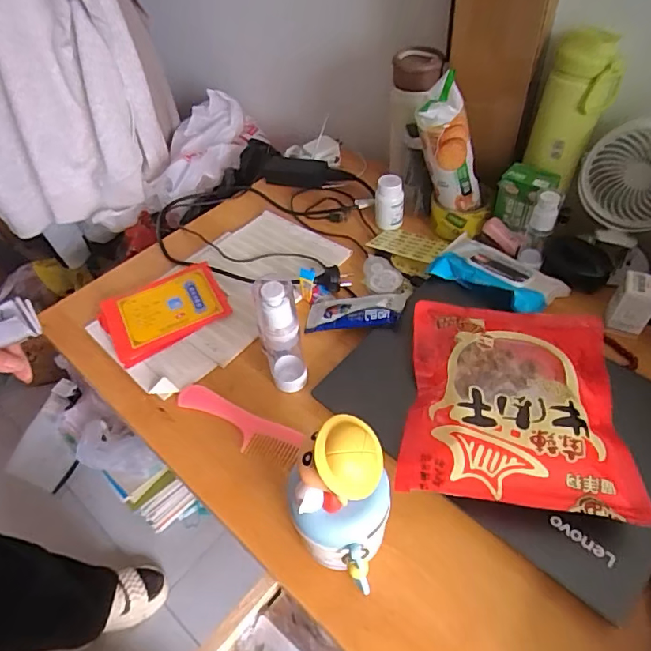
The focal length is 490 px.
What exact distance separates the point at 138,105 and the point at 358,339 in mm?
663

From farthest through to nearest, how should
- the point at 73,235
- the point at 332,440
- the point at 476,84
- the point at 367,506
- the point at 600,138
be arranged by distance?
the point at 73,235 → the point at 476,84 → the point at 600,138 → the point at 367,506 → the point at 332,440

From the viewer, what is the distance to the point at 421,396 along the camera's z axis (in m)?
0.51

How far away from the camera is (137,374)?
0.60 meters

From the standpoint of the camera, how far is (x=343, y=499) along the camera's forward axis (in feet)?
1.10

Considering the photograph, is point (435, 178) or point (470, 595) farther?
point (435, 178)

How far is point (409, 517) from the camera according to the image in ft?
1.50

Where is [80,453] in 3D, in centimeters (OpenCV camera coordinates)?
(-54.1, 28.2, 108.3)

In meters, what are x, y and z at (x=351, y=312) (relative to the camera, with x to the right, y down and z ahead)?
(0.033, -0.016, 0.612)

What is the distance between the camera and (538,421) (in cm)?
45.8

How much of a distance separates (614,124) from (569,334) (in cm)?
28.5

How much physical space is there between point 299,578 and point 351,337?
0.28 metres

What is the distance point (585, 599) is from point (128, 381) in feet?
1.71

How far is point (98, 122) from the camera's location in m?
0.87

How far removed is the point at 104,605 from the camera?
37.87 inches

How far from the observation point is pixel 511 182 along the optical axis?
0.64m

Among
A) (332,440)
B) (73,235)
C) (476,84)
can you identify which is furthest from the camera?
(73,235)

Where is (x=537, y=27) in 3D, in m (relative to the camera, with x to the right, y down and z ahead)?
(0.262, -0.368, 0.604)

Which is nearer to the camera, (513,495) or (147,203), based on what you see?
(513,495)

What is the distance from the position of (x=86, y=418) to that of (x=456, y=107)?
98.9cm

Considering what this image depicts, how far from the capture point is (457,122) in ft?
1.95

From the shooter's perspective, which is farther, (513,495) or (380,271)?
(380,271)

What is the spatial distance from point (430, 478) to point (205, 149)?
771 millimetres
